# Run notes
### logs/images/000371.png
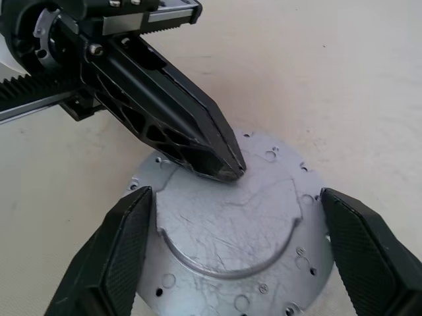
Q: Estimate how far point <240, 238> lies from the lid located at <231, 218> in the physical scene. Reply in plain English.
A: I get 0.3 inches.
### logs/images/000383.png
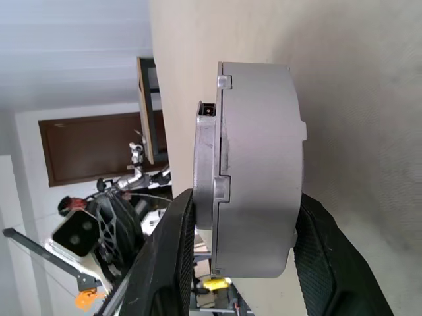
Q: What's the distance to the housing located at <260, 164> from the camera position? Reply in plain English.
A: Its depth is about 2.9 inches.
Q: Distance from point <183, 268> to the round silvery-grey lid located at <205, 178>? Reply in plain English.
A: Somewhere around 1.2 inches.
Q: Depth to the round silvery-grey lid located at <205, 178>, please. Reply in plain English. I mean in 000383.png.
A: That's 3.4 inches.
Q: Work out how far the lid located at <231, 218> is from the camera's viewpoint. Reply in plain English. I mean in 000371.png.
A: It's about 3.7 inches away.
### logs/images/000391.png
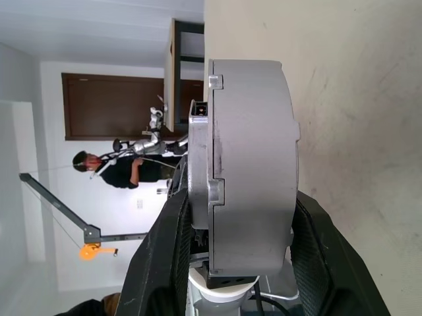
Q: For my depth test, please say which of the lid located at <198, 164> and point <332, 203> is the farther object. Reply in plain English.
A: Probably point <332, 203>.
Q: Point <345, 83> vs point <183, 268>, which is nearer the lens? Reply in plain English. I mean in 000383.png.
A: Point <183, 268> is nearer the lens.
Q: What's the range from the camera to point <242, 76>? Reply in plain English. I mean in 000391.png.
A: Approximately 3.5 inches.
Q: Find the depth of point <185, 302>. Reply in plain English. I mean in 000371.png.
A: It's about 3.2 inches away.
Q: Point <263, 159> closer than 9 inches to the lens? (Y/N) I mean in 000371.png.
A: Y
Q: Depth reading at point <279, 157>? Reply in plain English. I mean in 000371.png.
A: Around 4.4 inches.
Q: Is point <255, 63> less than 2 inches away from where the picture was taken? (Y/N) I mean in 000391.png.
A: N
